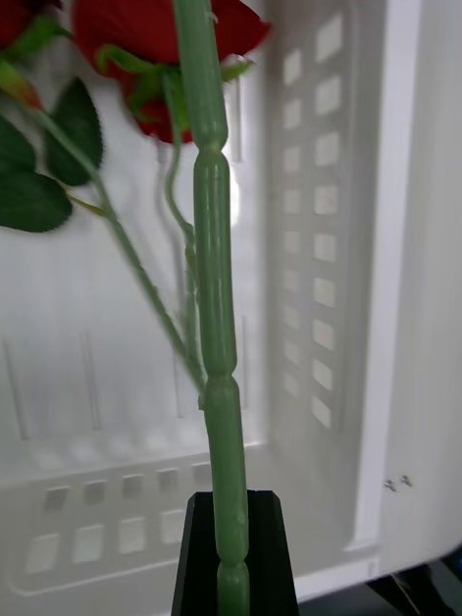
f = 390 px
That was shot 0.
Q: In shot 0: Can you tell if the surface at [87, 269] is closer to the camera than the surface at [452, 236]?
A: Yep.
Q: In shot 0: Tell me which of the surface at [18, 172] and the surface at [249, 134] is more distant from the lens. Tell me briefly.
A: The surface at [249, 134], by depth.
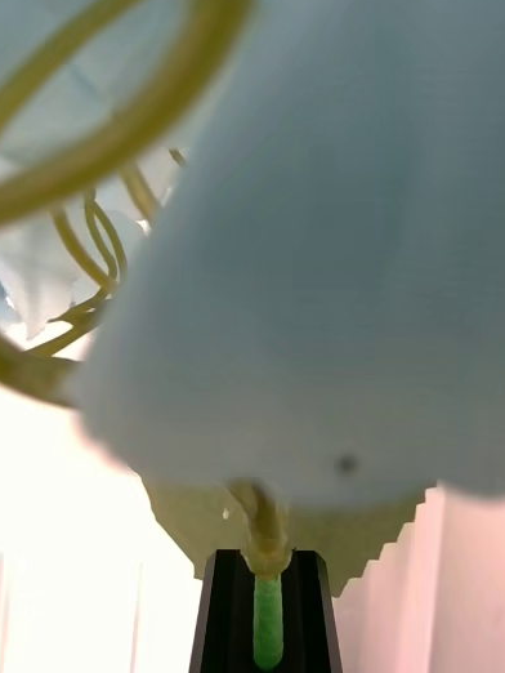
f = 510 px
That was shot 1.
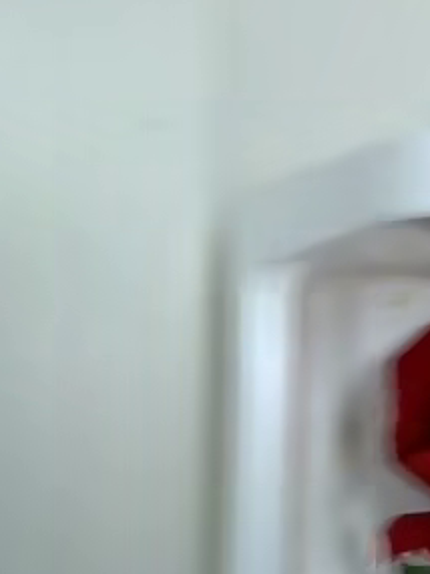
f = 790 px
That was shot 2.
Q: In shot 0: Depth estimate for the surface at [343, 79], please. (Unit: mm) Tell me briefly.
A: Estimated at 189 millimeters.
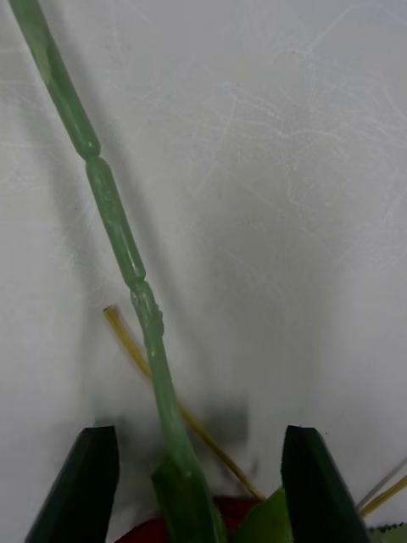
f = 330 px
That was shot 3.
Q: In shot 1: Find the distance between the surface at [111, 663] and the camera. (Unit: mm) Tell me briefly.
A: Roughly 230 millimeters.
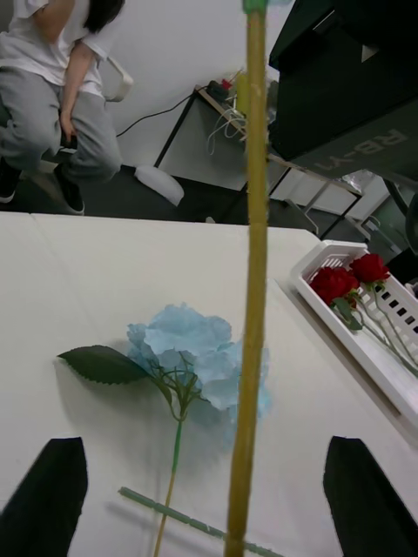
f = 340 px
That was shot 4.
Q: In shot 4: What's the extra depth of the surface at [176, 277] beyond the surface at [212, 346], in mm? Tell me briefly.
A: The surface at [176, 277] is 214 millimeters farther back.
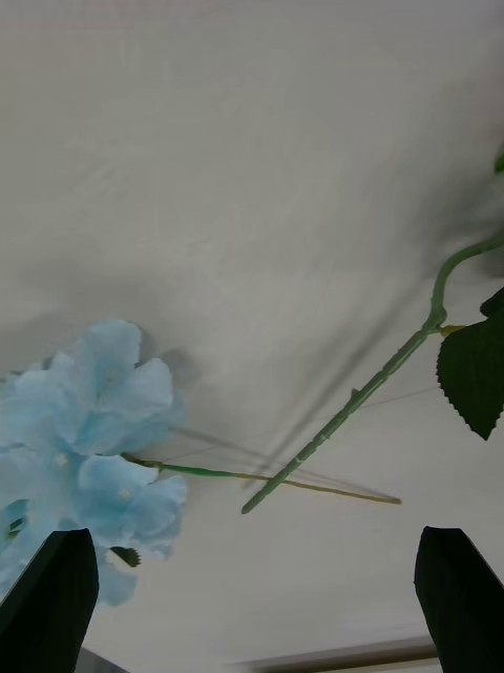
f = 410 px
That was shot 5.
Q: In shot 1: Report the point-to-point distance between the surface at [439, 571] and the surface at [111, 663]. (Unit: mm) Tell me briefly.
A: Around 155 millimeters, point to point.
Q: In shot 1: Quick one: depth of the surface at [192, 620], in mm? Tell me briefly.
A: About 230 millimeters.
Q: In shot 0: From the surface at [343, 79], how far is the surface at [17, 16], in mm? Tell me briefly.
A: Best guess: 159 millimeters.
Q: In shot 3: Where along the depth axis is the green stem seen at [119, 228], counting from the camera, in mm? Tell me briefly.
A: 91 millimeters or so.
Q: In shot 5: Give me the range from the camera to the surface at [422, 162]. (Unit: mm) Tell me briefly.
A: 167 millimeters or so.
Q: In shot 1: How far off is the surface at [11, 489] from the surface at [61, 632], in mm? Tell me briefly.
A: Just about 67 millimeters.
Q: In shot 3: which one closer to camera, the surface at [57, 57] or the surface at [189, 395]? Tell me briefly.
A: Going with the surface at [57, 57].
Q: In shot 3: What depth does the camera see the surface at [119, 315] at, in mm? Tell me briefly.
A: The surface at [119, 315] sits about 98 millimeters away.
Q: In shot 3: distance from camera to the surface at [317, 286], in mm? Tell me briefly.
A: 110 millimeters from the camera.
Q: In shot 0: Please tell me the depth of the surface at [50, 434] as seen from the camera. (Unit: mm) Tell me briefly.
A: Its depth is about 264 millimeters.
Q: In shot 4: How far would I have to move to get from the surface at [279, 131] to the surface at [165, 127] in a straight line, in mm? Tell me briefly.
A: About 2517 millimeters, straight-line.
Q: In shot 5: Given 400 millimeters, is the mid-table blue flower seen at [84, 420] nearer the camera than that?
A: Yep.
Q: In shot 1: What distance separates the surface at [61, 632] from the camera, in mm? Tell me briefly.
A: The camera is 229 millimeters from the surface at [61, 632].
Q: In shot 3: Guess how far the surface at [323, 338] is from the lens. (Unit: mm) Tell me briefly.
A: Somewhere near 116 millimeters.
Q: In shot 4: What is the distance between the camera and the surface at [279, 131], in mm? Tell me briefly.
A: It's 126 millimeters away.
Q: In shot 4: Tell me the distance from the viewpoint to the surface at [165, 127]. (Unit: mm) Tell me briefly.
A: Maybe 2405 millimeters.
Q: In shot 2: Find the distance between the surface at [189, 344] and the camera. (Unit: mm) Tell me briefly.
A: I'd estimate 249 millimeters.
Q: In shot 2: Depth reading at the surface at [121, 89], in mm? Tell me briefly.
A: About 248 millimeters from the camera.
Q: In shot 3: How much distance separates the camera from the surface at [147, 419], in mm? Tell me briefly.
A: I'd estimate 109 millimeters.
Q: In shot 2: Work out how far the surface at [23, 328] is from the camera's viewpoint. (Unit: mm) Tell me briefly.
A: 252 millimeters, roughly.
